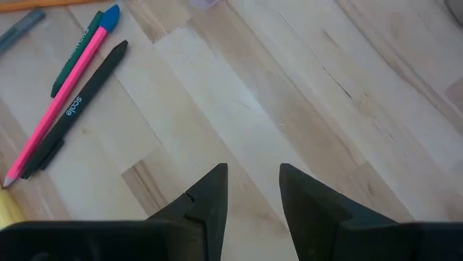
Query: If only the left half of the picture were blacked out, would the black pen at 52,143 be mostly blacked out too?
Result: yes
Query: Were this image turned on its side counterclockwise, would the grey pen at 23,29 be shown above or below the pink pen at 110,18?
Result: below
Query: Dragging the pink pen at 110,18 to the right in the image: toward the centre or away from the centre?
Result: toward the centre
